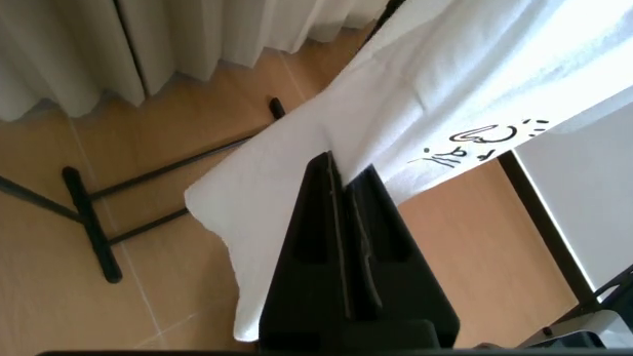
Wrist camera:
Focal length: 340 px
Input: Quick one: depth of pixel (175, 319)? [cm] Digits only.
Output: 108
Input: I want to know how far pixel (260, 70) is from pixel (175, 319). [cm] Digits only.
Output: 101
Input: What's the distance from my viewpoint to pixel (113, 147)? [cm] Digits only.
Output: 115
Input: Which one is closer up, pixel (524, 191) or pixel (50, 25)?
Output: pixel (50, 25)
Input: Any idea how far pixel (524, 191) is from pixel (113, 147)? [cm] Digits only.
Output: 180
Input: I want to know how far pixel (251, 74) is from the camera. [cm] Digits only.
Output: 140
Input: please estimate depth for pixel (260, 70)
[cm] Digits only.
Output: 141
